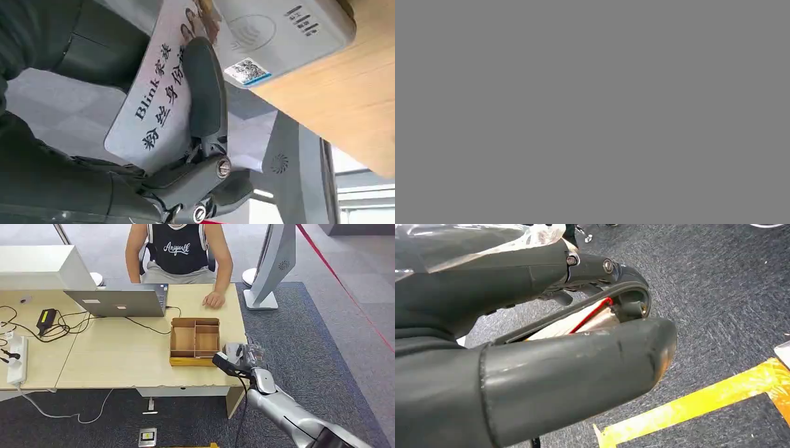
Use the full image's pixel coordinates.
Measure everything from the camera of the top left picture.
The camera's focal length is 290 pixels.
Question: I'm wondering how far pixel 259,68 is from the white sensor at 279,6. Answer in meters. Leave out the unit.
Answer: 0.051

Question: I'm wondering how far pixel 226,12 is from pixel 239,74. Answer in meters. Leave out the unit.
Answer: 0.056

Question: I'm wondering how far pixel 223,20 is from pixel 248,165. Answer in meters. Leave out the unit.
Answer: 3.112

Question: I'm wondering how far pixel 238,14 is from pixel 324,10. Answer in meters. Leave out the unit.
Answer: 0.044

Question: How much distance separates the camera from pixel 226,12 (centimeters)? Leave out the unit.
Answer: 14.3

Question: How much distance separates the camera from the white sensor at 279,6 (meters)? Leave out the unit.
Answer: 0.137

